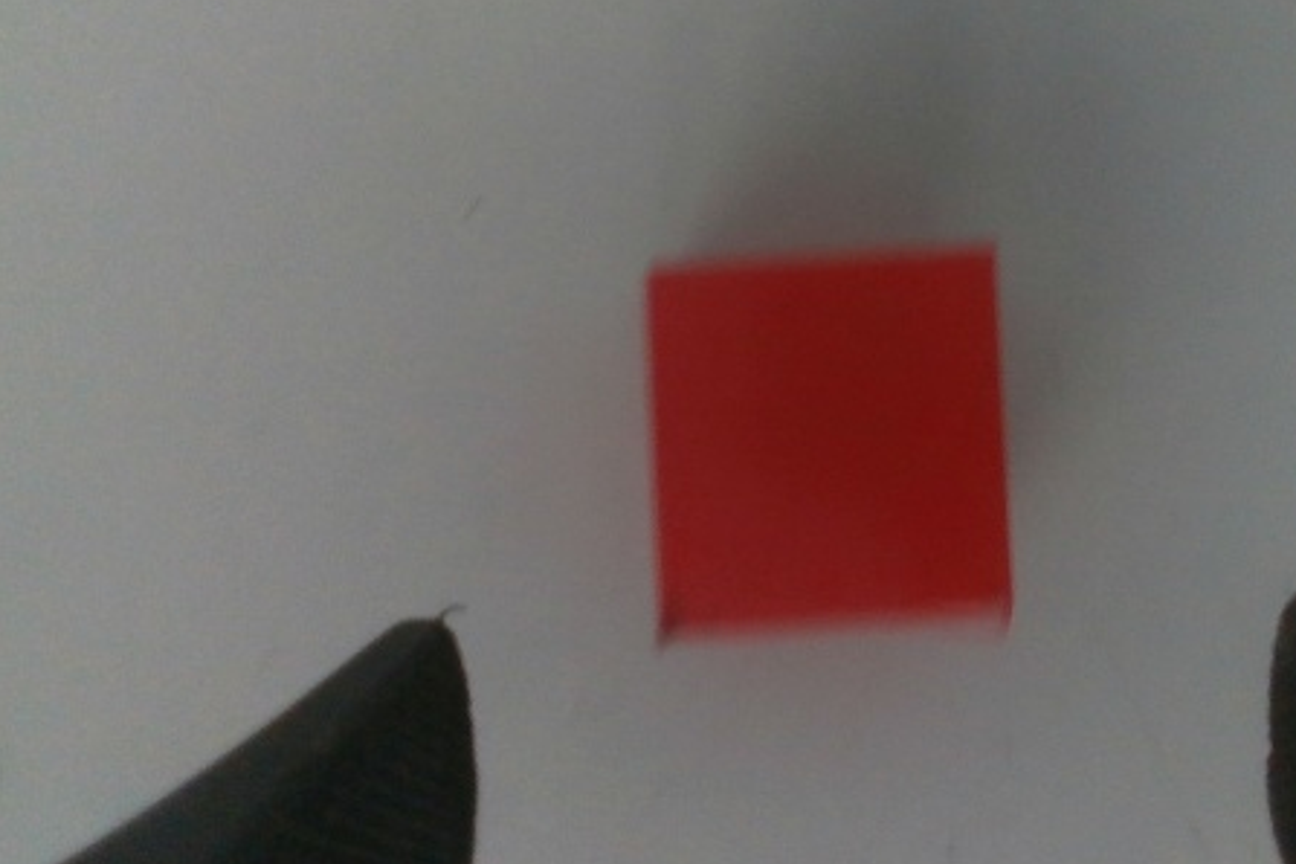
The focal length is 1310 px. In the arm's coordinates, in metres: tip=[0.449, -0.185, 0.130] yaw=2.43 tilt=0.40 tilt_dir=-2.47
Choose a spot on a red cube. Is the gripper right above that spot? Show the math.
Red cube: pixel (824, 375)
Going straight down, the gripper lands at: (836, 589)
Gap right in the picture ~ -0.001 m
Gap up in the picture ~ 0.028 m
Picture right, in the arm's axes = (cos(yaw), sin(yaw)) = (cos(2.43), sin(2.43)) = (-0.757, 0.653)
Picture up, in the arm's axes = (-sin(yaw), cos(yaw)) = (-0.653, -0.757)
Move = gap right * picture right + gap up * picture up = -0.001 * (-0.757, 0.653) + 0.028 * (-0.653, -0.757) = (-0.018, -0.022) m
Goal = tip + move = (0.449, -0.185) + (-0.018, -0.022) = (0.431, -0.207) m
Length of the move = sqrt((-0.018)**2 + (-0.022)**2) = 0.028 m
Lined up (within 0.02 m)? 0.028 >= 0.02, so no
